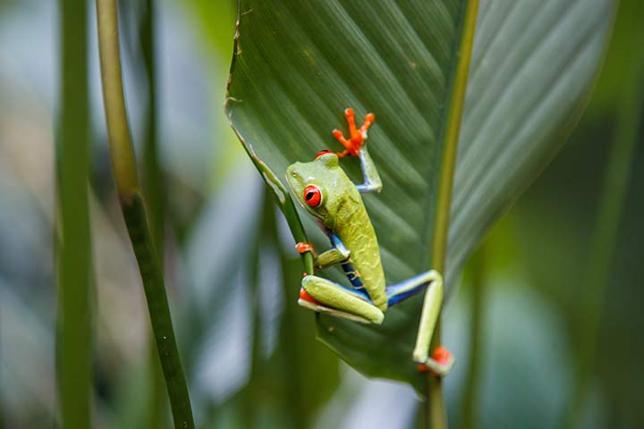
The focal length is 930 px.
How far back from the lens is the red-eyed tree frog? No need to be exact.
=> ~0.30 m
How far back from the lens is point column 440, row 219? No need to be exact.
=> ~0.30 m
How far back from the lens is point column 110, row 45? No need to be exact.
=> ~0.21 m
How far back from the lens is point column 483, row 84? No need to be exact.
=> ~0.30 m
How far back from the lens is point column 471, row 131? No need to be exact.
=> ~0.31 m
